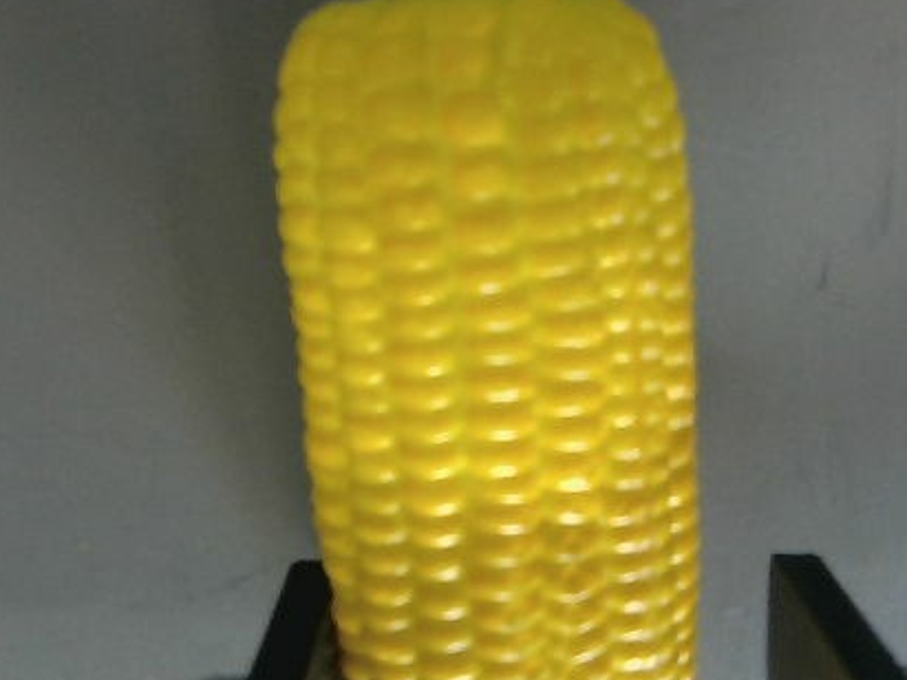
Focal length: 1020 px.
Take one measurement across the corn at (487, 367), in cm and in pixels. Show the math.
Physical size ≈ 4.6 cm
Opposite edges: (301, 374), (691, 361)
Size in the image = √((691 - 301)² + (374 - 361)²) = 390 px
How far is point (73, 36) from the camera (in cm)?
14.1
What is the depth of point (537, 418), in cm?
11.4
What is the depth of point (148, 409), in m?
0.150
